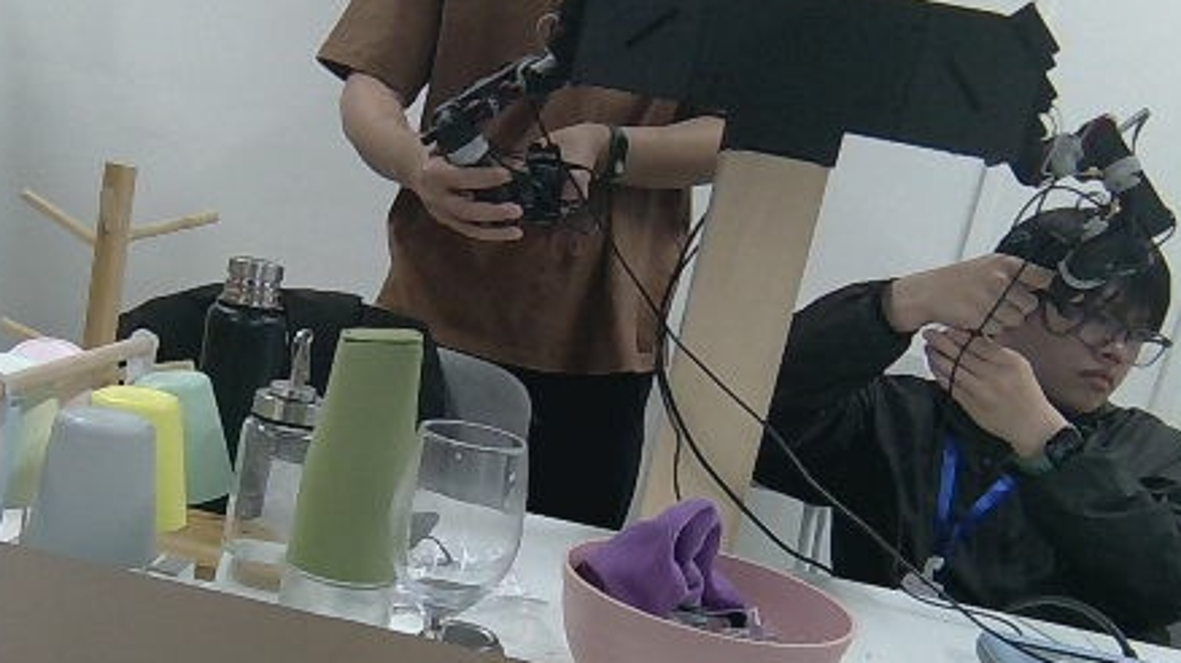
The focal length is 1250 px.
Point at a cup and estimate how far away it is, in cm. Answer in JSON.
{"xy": [93, 513], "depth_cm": 71.3}
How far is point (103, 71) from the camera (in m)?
2.446
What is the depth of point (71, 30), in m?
2.433
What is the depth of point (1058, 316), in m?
1.239
